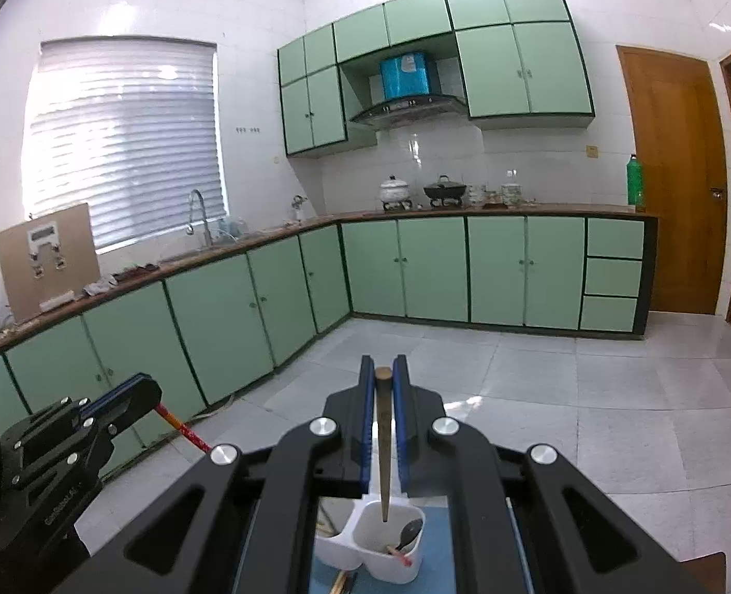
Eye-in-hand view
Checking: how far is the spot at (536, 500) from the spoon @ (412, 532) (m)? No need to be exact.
Approximately 0.3 meters
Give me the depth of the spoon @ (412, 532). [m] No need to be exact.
Approximately 0.3 meters
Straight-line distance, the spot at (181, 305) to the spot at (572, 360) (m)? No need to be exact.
Approximately 2.0 meters
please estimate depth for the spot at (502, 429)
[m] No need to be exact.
Approximately 1.1 meters
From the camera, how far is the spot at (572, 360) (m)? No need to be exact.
Approximately 1.4 meters
